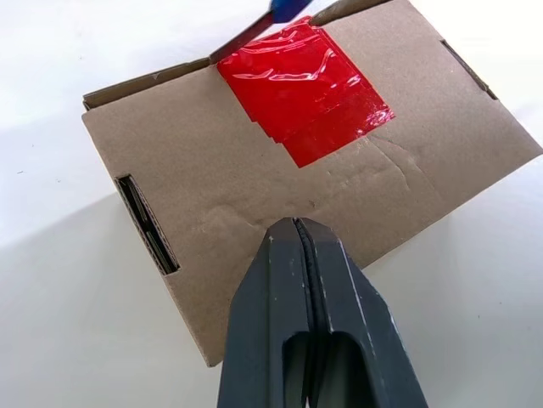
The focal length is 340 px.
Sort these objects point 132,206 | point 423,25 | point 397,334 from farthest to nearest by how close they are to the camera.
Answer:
point 423,25
point 132,206
point 397,334

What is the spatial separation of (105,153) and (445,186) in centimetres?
11.1

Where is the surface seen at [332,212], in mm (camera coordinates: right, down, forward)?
(19, 2, 105)

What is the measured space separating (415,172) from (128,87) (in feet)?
0.33

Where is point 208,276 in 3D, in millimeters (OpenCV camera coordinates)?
(-18, 20, 94)

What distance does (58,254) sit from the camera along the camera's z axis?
150 millimetres

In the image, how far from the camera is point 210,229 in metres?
0.10

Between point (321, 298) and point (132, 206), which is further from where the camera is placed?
point (132, 206)

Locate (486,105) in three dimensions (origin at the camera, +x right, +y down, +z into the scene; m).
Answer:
(0.082, -0.038, 0.127)

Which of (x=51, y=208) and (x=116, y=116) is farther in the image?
(x=51, y=208)

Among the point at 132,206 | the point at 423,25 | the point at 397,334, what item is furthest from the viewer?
the point at 423,25

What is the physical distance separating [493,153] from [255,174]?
86mm

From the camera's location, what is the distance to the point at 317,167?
11.0 centimetres

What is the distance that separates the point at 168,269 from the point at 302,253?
4.3 centimetres

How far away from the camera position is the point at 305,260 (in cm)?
7.2

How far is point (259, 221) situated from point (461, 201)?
6.8cm

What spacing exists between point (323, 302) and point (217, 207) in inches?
2.00

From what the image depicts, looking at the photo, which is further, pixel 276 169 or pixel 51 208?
pixel 51 208

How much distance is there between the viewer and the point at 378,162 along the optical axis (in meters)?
0.11

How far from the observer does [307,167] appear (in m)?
0.11

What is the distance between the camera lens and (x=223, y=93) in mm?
117

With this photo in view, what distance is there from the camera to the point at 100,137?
0.350ft

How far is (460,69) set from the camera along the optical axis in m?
0.13
